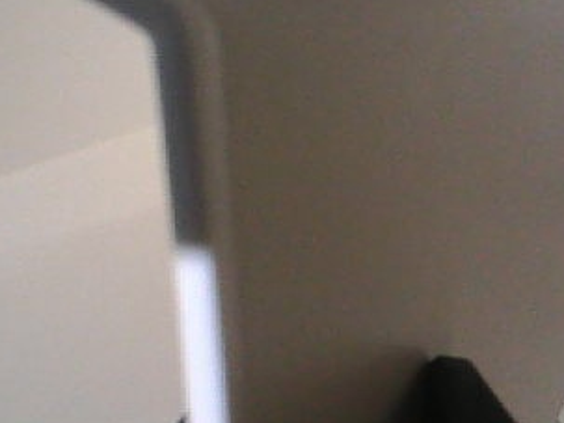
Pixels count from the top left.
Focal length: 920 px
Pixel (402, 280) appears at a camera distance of 103 mm.
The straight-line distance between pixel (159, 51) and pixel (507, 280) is 92 mm.
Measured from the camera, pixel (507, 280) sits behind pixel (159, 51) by 78 mm.
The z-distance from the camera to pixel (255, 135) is 72 mm.
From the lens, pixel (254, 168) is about 73 mm away.
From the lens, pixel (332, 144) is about 84 mm away.
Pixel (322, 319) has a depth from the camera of 88 mm.
